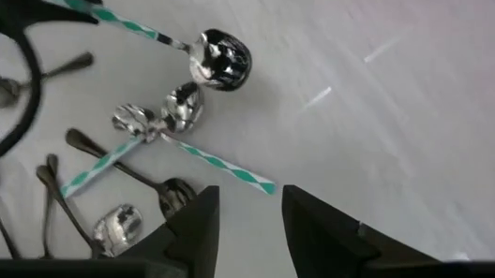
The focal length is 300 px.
### To bring the spoon at (176, 193) within the gripper's grasp, should the gripper travel toward the camera image's right side?
no

### If the teal-and-white striped handle at (260, 182) and the spoon at (176, 193) swapped places, which way would the teal-and-white striped handle at (260, 182) have to move across the image, left or right?
left

